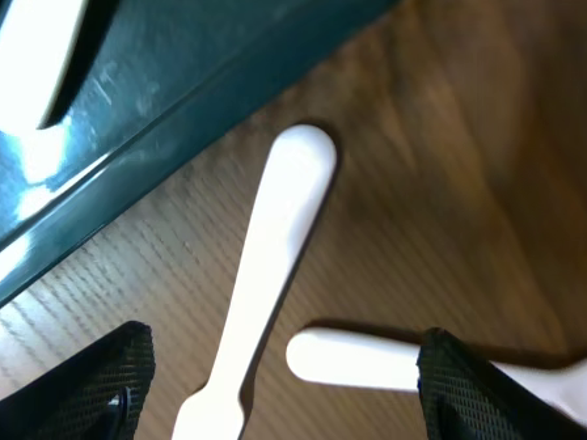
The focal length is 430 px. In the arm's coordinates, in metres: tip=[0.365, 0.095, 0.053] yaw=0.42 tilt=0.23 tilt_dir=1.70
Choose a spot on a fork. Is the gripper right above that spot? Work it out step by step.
Fork: pixel (267, 249)
Going straight down, the gripper lands at: (272, 259)
Error right in the picture ≈ -0.002 m
Error up in the picture ≈ 0.004 m
Picture right, in the arm's axes = (cos(yaw), sin(yaw)) = (cos(0.42), sin(0.42)) = (0.913, 0.408)
Picture up, in the arm's axes = (-sin(yaw), cos(yaw)) = (-0.408, 0.913)
Move = error right × picture right + error up × picture up = -0.002 × (0.913, 0.408) + 0.004 × (-0.408, 0.913) = (-0.003, 0.003) m
Goal = tip + move = (0.365, 0.095) + (-0.003, 0.003) = (0.362, 0.098) m
Length of the move = √((-0.003)² + 0.003²) = 0.004 m
Lined up (within 0.02 m)? 0.004 < 0.02, so yes
